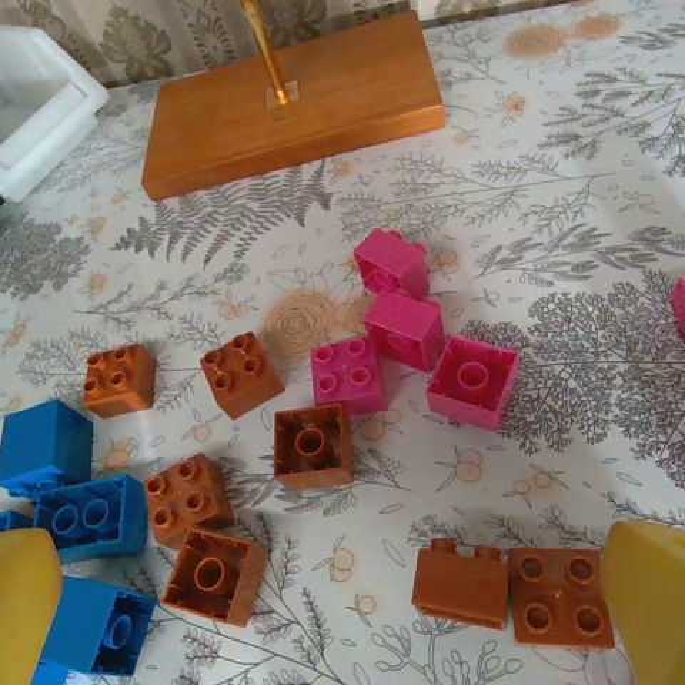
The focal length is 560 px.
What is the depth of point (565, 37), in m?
0.379
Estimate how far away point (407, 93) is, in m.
0.364
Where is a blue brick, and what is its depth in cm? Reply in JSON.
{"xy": [44, 448], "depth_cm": 27.0}
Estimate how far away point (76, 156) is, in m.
0.462
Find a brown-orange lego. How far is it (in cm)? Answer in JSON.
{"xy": [122, 374], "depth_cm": 29.3}
